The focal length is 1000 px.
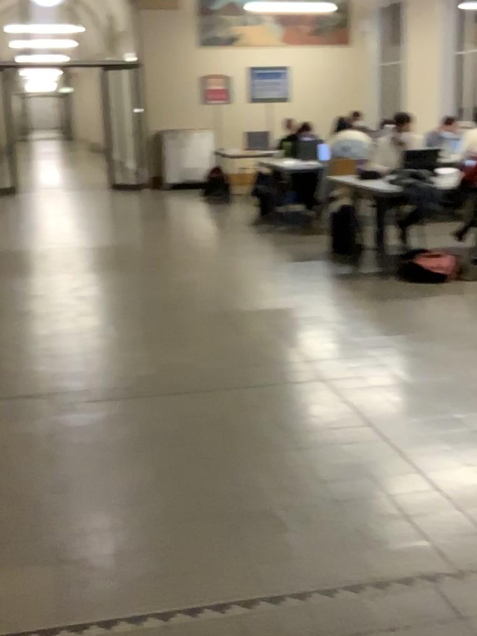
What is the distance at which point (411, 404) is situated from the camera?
469 cm

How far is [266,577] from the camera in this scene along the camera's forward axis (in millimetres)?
3040

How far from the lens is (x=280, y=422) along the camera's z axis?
449 cm

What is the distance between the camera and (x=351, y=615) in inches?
110

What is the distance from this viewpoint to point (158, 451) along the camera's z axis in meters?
4.15

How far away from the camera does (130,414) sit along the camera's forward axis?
4.65 metres

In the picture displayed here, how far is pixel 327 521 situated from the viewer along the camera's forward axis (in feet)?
11.3

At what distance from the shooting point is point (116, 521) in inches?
137
